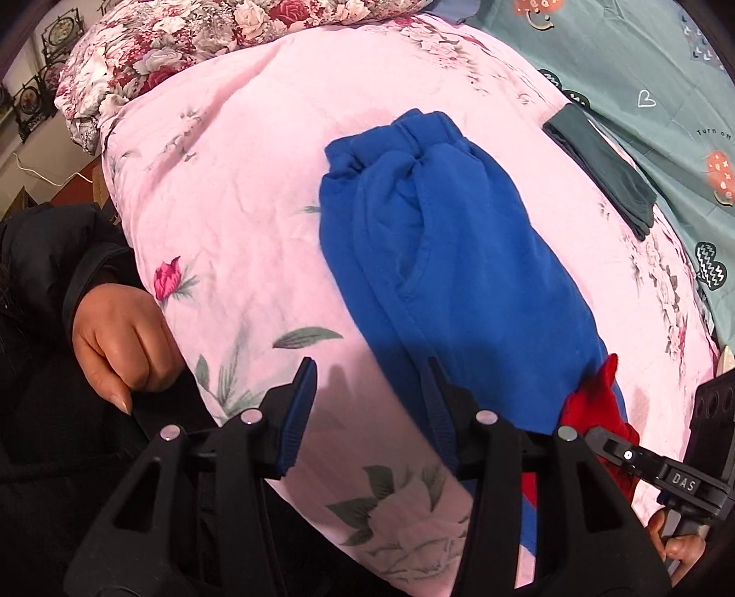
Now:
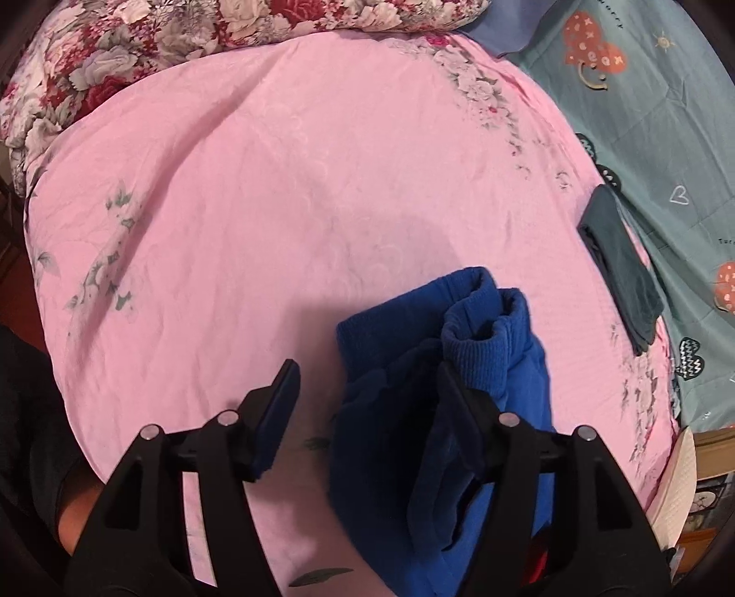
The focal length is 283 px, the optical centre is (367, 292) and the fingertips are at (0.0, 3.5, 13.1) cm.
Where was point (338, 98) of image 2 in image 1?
[327, 61]
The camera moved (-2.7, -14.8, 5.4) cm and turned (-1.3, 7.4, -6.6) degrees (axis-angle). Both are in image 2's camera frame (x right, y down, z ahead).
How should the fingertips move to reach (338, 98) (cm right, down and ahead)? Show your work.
In image 1: (327, 61)
Lens distortion: too large to triangulate
Depth ≈ 22.7 cm
Right of the camera ≈ -2.8 cm
Down from the camera ≈ -18.9 cm
From the fingertips = (right, down, depth) − fingertips = (-2.8, -18.9, 22.7) − (0.0, 3.5, 13.1) = (-2.8, -22.4, 9.6) cm
Between the fingers? no
